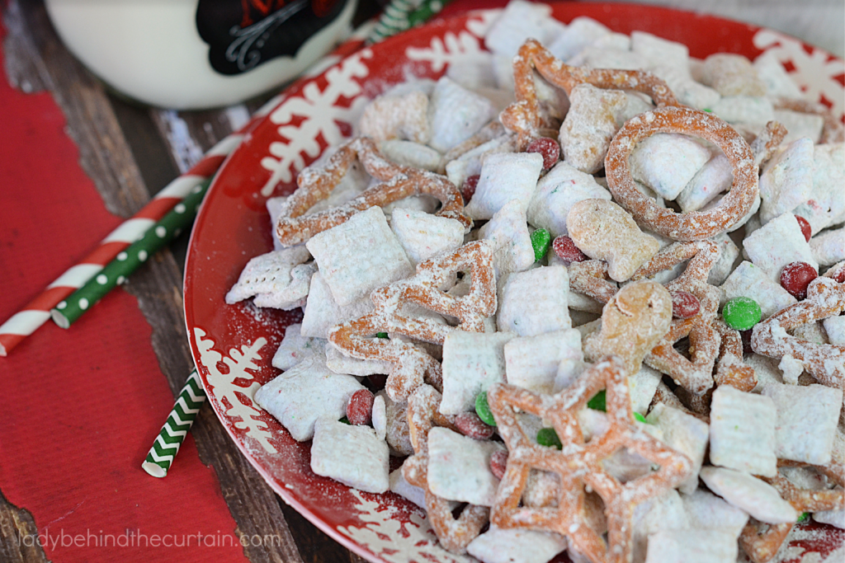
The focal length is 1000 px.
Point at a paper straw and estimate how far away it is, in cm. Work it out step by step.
Position in the image: (131, 257)
Endpoints: (57, 323), (210, 181)
Apparent span = √((210 − 57)² + (323 − 181)²) = 209 px
True span ≈ 5.8 cm
Distance = focal length × true span ÷ apparent span = 1000 × 5.8 ÷ 209 = 27.8 cm
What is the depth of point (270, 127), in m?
0.277
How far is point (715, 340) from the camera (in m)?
0.220
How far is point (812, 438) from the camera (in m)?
0.209
